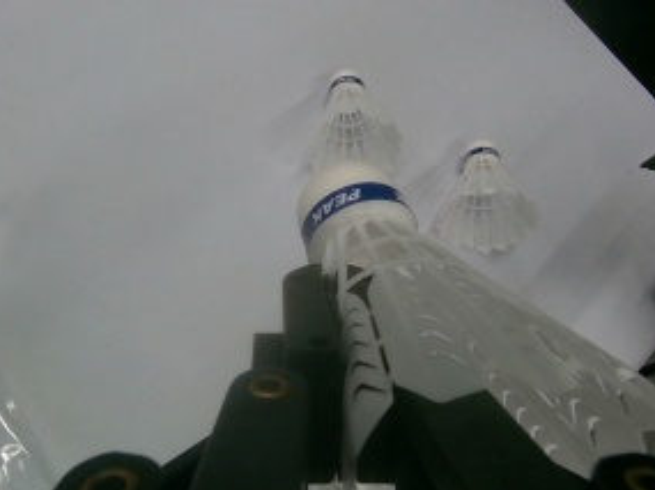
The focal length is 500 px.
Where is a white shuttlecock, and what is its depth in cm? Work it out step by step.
Pixel: (486, 221)
Edge pixels: (459, 188), (534, 222)
Size in the image = sqrt((534 - 459)^2 + (222 - 188)^2) = 82 px
True size: about 5.5 cm
Depth = focal length * true size / size in the image = 500 * 5.5 / 82 = 33.5 cm
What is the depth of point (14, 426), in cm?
26.4
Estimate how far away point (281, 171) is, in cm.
33.9
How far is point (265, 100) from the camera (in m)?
0.351
